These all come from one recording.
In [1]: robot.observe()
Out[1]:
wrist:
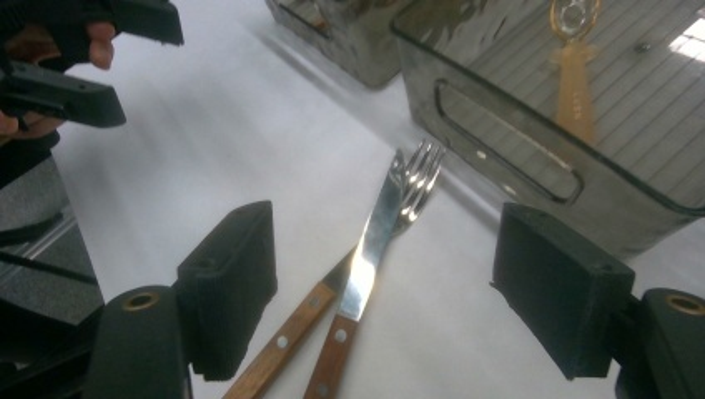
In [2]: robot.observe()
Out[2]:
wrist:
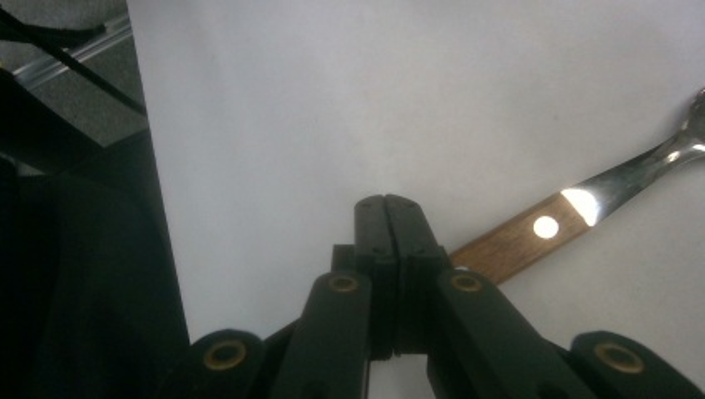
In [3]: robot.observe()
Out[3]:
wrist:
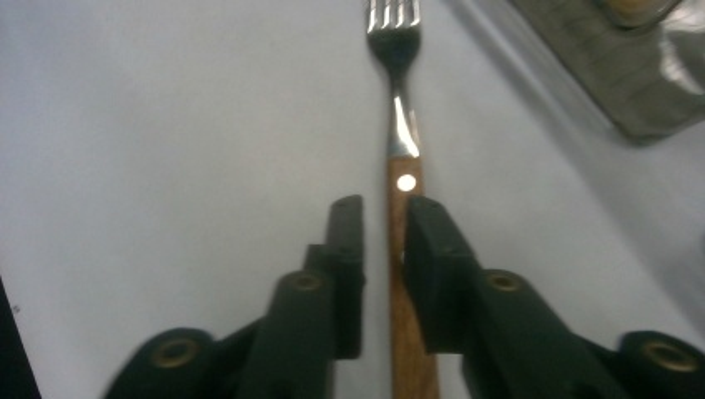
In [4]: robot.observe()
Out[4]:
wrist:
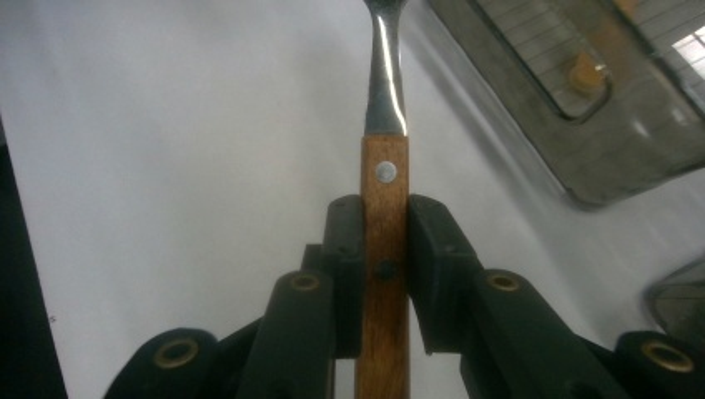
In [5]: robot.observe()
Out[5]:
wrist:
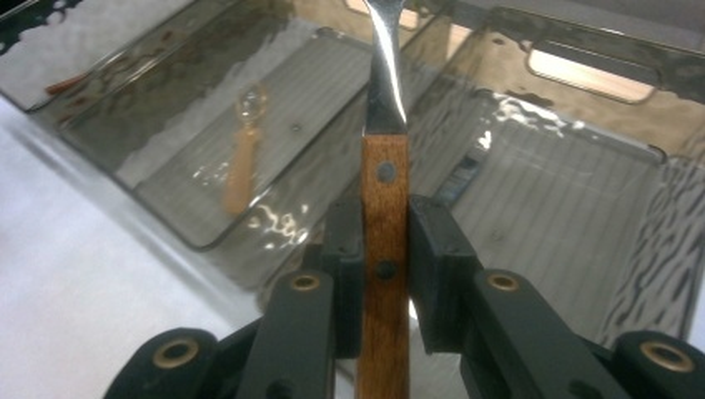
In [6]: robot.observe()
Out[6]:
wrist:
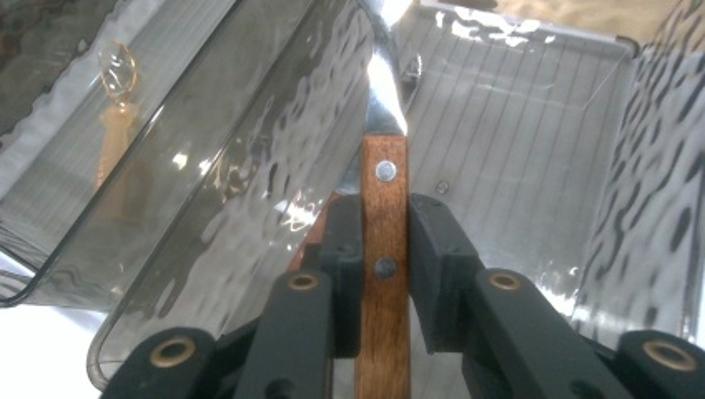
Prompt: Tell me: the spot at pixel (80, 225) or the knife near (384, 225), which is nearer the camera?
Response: The knife near (384, 225).

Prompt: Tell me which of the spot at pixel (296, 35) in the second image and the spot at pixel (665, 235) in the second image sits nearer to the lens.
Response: The spot at pixel (665, 235) in the second image.

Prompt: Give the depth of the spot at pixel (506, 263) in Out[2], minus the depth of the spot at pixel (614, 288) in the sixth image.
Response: -1.3 in.

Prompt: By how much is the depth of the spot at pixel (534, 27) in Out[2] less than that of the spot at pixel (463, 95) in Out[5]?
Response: 6.4 in.

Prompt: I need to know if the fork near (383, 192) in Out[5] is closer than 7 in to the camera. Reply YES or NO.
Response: YES.

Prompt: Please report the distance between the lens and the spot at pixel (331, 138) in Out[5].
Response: 8.8 in.

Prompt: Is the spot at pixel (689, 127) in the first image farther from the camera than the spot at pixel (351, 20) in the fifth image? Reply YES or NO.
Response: NO.

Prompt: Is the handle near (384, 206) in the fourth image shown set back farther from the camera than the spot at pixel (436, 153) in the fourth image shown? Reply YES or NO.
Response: NO.

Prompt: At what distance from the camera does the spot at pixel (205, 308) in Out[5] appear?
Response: 9.5 in.

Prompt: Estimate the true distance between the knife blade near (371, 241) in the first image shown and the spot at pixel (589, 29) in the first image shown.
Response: 7.9 in.

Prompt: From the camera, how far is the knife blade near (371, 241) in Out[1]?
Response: 8.3 in.

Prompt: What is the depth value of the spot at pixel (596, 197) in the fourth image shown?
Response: 5.9 in.

